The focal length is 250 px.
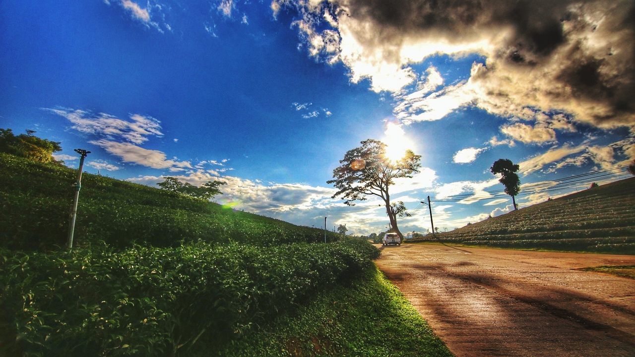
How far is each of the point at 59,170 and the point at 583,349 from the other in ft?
64.5

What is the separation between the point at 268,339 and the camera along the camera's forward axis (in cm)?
430

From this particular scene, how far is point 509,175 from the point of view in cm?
6122

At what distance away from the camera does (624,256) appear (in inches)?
619

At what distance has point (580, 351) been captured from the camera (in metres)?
5.12

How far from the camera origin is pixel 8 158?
450 inches

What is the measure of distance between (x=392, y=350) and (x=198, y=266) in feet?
14.4

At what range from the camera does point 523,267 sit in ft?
38.4

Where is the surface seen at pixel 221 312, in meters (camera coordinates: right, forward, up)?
(-1.50, 3.91, -2.07)

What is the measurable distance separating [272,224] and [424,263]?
9.09 meters

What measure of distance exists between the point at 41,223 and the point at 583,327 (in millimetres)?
13388

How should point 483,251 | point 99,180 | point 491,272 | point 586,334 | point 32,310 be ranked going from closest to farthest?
1. point 32,310
2. point 586,334
3. point 491,272
4. point 99,180
5. point 483,251

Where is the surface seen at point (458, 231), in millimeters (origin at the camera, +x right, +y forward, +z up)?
(31060, 55719, -11668)

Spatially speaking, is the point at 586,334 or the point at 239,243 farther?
the point at 239,243

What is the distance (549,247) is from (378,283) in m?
24.8

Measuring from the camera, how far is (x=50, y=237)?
6.38 metres

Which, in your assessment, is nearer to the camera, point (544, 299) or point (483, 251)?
point (544, 299)

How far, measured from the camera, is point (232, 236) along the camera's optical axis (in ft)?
33.6

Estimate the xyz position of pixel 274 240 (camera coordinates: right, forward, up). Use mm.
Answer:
(-2070, 12031, -2969)

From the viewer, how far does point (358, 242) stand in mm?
15234

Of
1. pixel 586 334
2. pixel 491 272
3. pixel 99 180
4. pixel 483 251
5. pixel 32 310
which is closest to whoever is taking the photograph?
pixel 32 310

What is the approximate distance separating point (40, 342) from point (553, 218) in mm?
49340

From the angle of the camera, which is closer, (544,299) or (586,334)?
(586,334)
